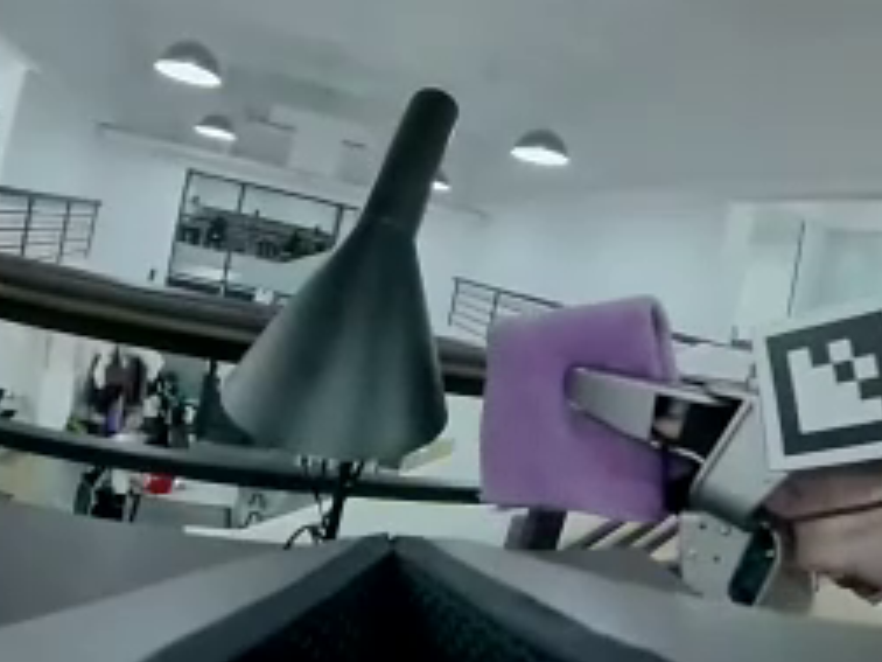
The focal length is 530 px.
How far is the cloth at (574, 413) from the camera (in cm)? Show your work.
True span ≈ 12.4 cm
Opposite edges: (572, 508), (578, 305)
Span in the image = √((578 − 572)² + (508 − 305)²) = 203 px
Distance from the camera = focal length × true span / span in the image = 530 × 12.4 / 203 = 32.4 cm
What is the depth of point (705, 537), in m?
0.21
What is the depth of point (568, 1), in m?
3.45
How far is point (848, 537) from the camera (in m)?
0.18
